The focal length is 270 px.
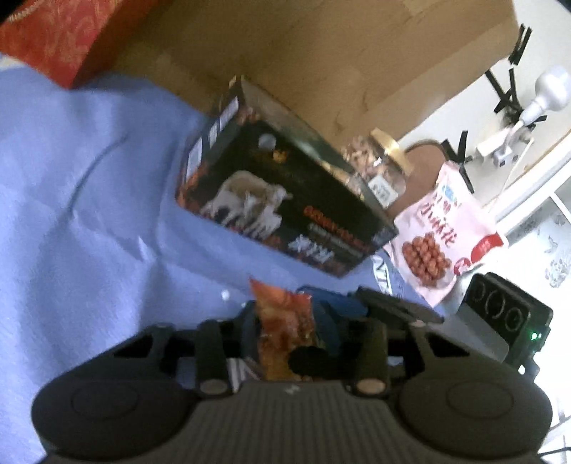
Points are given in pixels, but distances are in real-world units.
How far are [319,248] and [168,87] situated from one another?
0.875 feet

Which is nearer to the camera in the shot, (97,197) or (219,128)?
(97,197)

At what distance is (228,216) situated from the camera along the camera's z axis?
18.7cm

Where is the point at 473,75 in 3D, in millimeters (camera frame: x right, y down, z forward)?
(316, -296, 311)

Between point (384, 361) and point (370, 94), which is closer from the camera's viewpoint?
point (384, 361)

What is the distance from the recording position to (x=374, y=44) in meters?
0.274

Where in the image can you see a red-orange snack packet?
(282, 332)

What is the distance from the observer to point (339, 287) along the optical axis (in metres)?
0.280

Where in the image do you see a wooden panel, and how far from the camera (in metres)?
[321, 54], 0.282 metres

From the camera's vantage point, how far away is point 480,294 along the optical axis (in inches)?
7.47

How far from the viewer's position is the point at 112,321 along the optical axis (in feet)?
0.306

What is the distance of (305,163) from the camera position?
0.170 m

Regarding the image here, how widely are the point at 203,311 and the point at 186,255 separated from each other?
36 mm

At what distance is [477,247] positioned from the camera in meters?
0.444

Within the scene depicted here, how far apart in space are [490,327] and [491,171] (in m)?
0.533

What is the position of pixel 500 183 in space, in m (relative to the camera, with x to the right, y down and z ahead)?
(0.569, -0.169, 0.546)

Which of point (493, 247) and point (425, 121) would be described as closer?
point (425, 121)

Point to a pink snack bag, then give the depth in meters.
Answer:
(443, 236), 0.449 meters

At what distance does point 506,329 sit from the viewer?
145 millimetres

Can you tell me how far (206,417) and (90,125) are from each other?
18.9 cm
